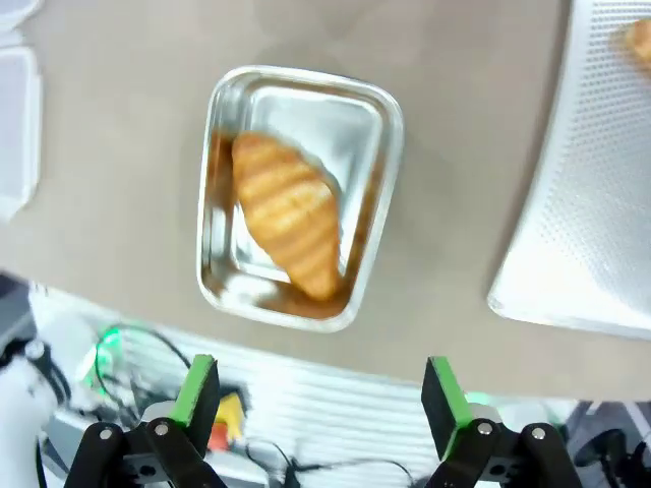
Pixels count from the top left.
1. For my lab report, what is the width of the croissant @ x=290, y=212?
[1] 7.2 cm [2] 10.9 cm [3] 16.5 cm
[1]
2. What is the longest dimension of the croissant @ x=290, y=212?
[1] 6.8 cm [2] 12.8 cm
[2]
3. Please identify which of the steel container @ x=393, y=113 and the croissant @ x=290, y=212 is nearest the camera.
[1] the steel container [2] the croissant
[1]
4. Can you measure the steel container @ x=393, y=113 to the tray @ x=600, y=202?
[1] 35.8 cm [2] 22.3 cm [3] 57.6 cm [4] 92.7 cm
[2]
